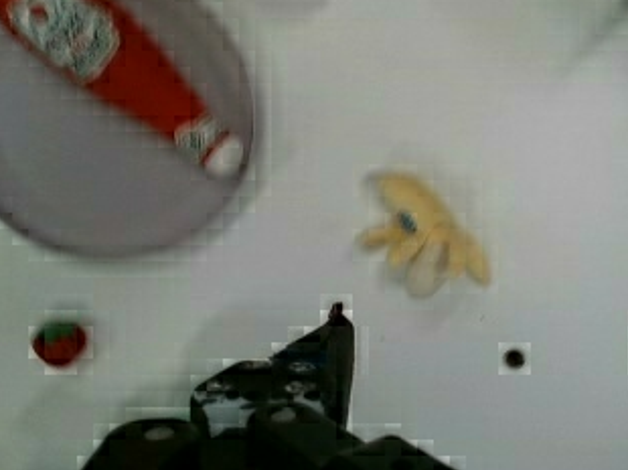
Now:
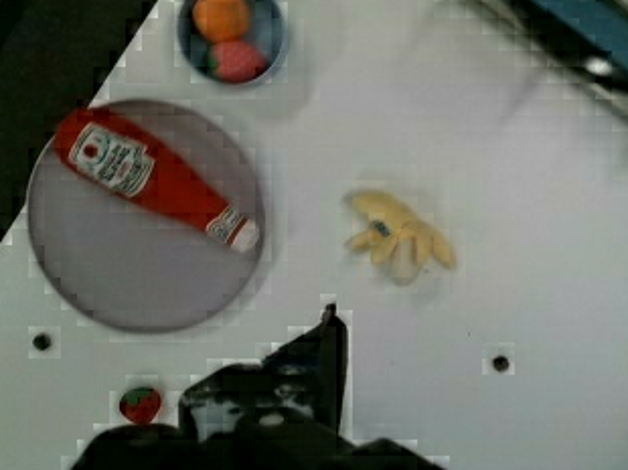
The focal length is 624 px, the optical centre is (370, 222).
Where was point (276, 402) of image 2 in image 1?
on the gripper
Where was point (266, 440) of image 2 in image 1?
on the gripper
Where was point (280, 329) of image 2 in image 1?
hidden
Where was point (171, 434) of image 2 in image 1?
on the gripper
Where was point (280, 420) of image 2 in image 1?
on the gripper
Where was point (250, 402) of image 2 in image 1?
on the gripper
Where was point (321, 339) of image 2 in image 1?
on the gripper
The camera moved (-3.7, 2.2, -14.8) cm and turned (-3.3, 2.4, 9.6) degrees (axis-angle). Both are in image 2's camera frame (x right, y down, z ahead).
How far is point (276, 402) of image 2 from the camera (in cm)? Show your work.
In image 1: it moves with the camera, so can't triangulate
Depth by eye ~ 10.9 cm
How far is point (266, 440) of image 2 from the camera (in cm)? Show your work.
In image 1: it moves with the camera, so can't triangulate
Depth by eye ~ 9.6 cm
